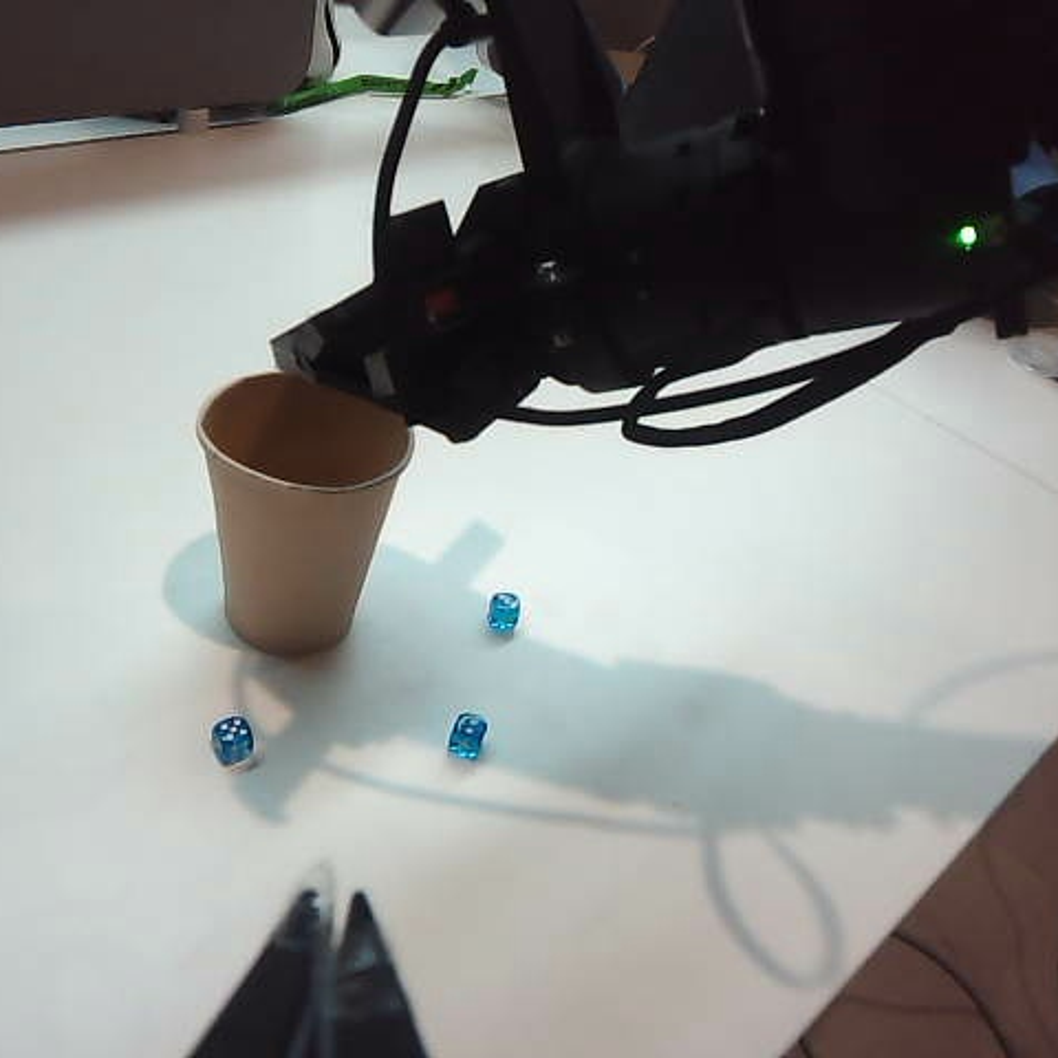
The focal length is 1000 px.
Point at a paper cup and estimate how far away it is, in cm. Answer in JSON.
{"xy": [307, 461], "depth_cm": 39.6}
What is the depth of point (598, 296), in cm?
24.9
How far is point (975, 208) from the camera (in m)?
0.20
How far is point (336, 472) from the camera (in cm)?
40.0
